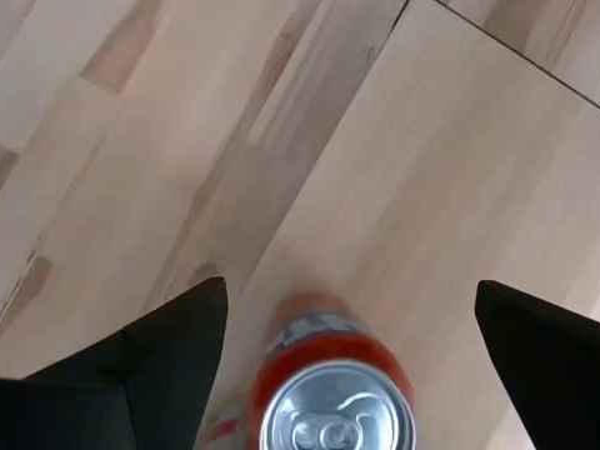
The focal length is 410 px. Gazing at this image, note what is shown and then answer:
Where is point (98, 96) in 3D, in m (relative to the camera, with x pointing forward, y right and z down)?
(0.300, -0.145, -0.093)

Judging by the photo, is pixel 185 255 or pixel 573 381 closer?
pixel 573 381

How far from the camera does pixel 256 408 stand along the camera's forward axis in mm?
148

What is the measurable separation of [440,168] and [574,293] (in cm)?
16.6

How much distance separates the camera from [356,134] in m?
0.262

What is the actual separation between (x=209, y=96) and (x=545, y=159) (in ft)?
0.799

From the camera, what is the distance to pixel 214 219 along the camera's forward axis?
30.2 centimetres

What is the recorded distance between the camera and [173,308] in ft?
0.283

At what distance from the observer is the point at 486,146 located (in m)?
0.266

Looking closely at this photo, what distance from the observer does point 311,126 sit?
30.6 centimetres

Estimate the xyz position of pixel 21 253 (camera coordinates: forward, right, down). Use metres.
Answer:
(0.296, -0.196, 0.020)

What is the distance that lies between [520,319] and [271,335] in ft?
0.636

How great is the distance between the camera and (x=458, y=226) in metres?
0.265

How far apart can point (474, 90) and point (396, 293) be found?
14.6 centimetres

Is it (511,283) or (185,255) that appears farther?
(185,255)

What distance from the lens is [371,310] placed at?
0.861 ft

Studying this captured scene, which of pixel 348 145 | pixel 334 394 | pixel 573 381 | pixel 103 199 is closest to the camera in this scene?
pixel 573 381
